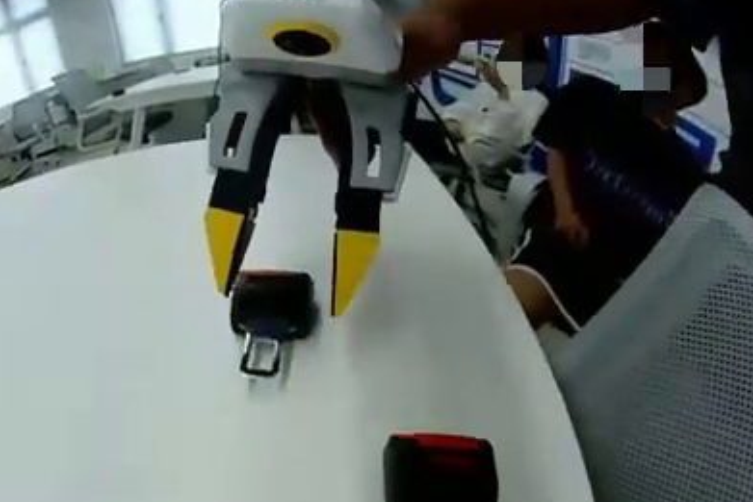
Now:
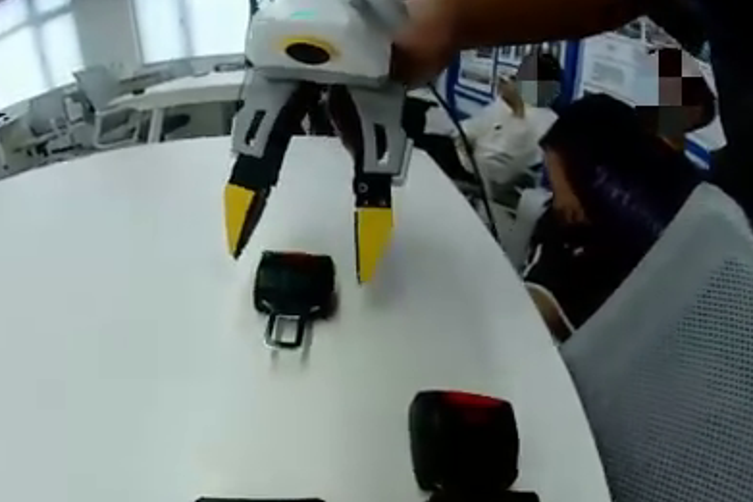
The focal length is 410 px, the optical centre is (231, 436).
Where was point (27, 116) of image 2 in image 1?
[10, 122]
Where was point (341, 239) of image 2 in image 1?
[316, 250]
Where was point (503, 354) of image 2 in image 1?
[490, 375]
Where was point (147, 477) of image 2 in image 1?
out of view
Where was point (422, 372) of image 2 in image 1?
[402, 402]
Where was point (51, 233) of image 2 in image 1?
[28, 258]
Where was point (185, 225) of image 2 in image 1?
[161, 246]
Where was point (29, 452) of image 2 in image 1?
out of view
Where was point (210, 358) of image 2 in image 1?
[184, 398]
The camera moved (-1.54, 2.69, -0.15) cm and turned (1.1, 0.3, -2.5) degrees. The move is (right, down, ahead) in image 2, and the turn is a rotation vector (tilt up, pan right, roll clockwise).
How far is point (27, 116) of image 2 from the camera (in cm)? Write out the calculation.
In image 1: (10, 122)
Lens distortion: too large to triangulate
Estimated depth ≈ 272.0 cm
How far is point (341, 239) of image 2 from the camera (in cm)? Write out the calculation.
In image 1: (316, 250)
Lens distortion: too large to triangulate
Estimated depth ≈ 31.2 cm
